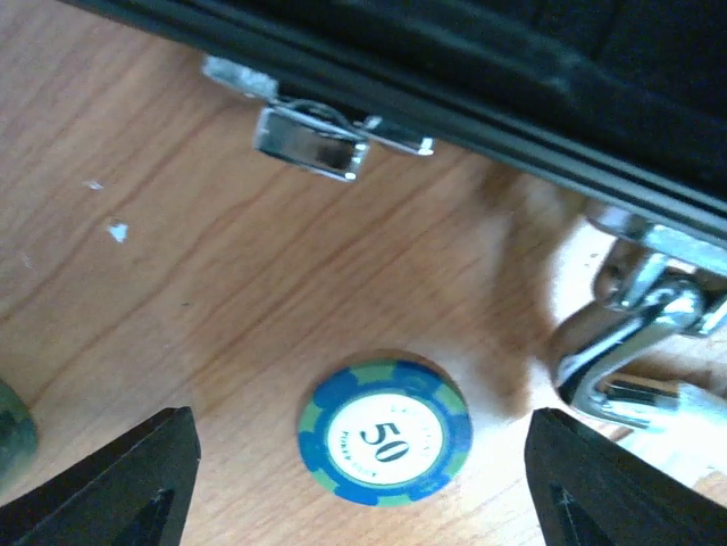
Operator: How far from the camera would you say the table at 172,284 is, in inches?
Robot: 3.6 in
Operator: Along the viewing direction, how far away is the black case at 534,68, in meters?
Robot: 0.043 m
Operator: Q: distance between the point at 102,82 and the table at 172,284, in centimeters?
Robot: 3.9 cm
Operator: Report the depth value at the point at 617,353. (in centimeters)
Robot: 7.4 cm
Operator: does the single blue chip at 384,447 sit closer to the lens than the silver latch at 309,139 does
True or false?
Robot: false
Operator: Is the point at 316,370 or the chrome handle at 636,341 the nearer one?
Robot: the chrome handle at 636,341
